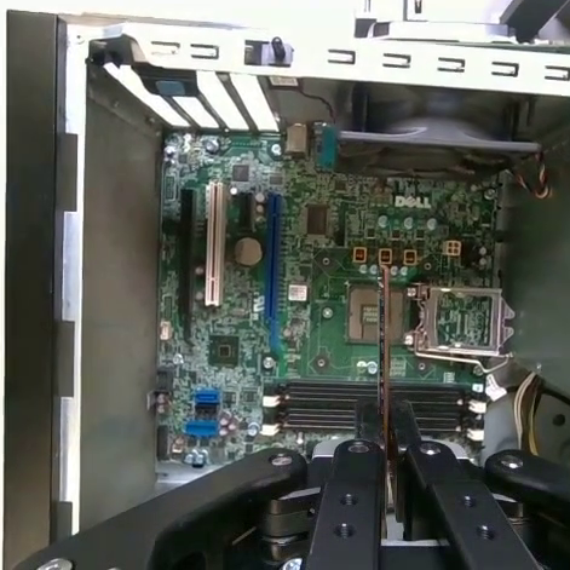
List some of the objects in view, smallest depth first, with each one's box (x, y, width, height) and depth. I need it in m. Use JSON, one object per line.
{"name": "black computer fan", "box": [338, 84, 202, 93], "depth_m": 0.211}
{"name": "green motherboard", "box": [155, 133, 344, 333], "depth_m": 0.344}

